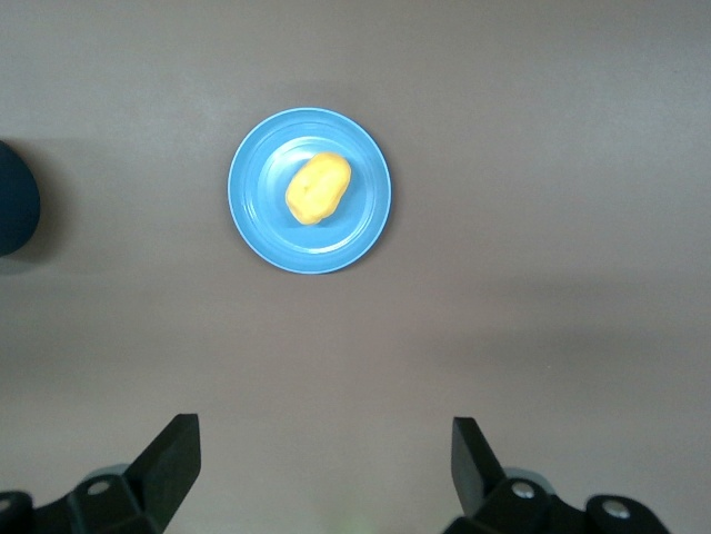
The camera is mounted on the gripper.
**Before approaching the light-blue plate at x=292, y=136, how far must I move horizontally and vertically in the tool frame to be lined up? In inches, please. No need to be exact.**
left 3 in, then up 7 in

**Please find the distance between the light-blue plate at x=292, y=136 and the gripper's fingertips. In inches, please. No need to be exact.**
17 in

